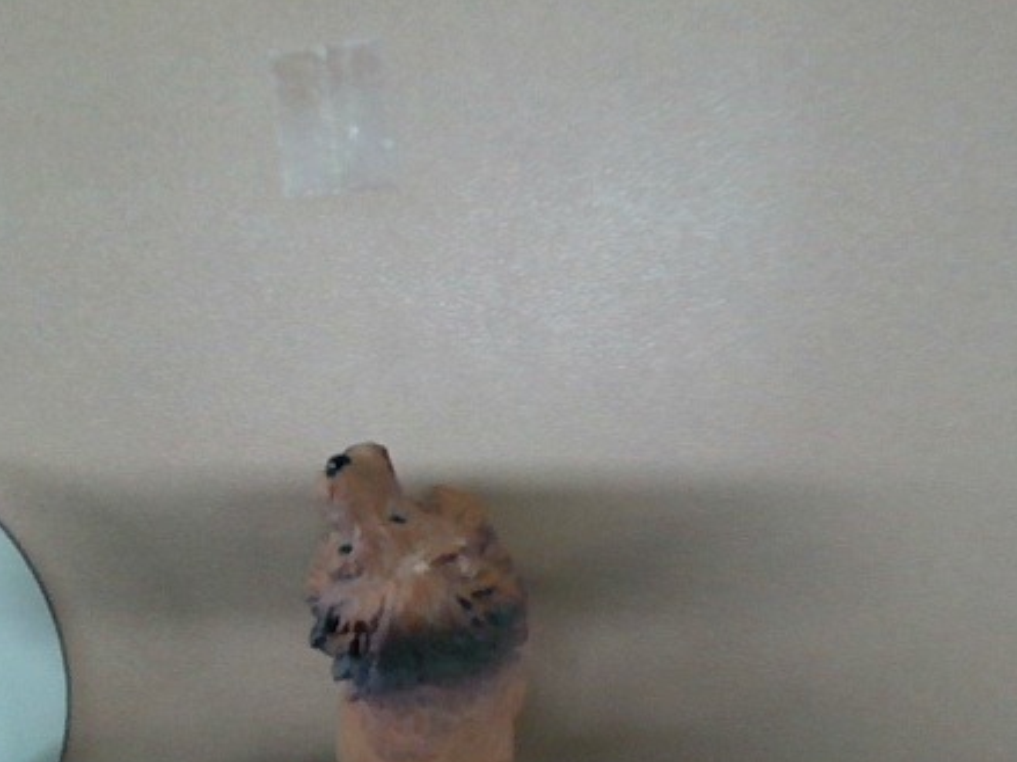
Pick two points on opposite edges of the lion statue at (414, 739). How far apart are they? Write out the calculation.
Actual size ≈ 2.8 cm
Edge pixels: (337, 747), (512, 731)
Apparent size = √((512 - 337)² + (747 - 731)²) = 176 px
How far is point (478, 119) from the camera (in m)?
0.18
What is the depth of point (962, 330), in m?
0.19
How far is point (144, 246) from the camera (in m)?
0.19
